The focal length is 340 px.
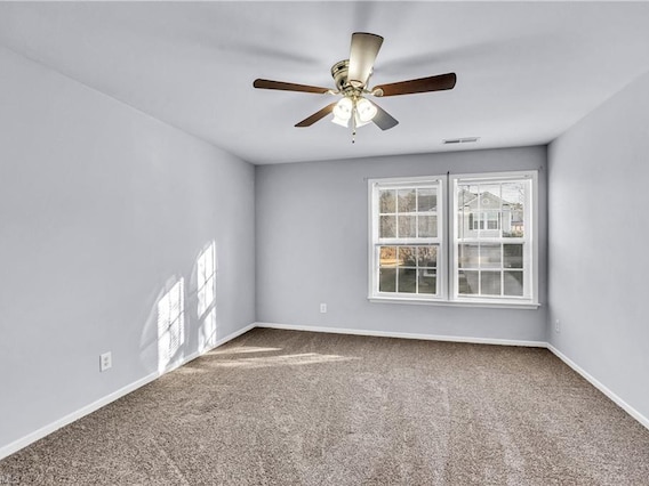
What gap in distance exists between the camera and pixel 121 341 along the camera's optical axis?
9.17ft

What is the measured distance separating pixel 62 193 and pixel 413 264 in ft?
11.7

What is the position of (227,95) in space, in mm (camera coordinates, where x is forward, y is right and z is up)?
(2629, -724, 1117)

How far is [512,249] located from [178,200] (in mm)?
3760

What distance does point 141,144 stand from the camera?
300 centimetres

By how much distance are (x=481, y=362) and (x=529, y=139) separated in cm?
241

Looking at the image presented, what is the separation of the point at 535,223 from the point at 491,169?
790 millimetres

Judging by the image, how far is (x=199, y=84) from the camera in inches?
97.4

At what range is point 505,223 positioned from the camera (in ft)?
13.3

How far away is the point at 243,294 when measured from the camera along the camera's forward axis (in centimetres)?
464

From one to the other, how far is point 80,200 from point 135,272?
2.38 ft

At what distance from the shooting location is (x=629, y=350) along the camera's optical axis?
7.86ft

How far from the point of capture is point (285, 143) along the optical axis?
3.86m

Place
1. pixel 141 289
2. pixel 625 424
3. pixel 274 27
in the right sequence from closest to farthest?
pixel 274 27 → pixel 625 424 → pixel 141 289

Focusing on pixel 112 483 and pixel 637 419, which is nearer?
pixel 112 483

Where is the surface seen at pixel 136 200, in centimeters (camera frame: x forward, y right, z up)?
(296, -157, 36)

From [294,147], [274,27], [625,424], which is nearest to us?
[274,27]

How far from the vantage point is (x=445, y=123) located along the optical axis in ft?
10.4

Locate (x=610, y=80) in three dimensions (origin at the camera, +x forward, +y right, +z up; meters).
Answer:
(2.30, 1.98, 1.12)

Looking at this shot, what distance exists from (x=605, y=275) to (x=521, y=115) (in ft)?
4.94

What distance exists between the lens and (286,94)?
257 cm

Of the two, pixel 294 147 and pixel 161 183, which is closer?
pixel 161 183

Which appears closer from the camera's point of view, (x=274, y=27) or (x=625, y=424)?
(x=274, y=27)
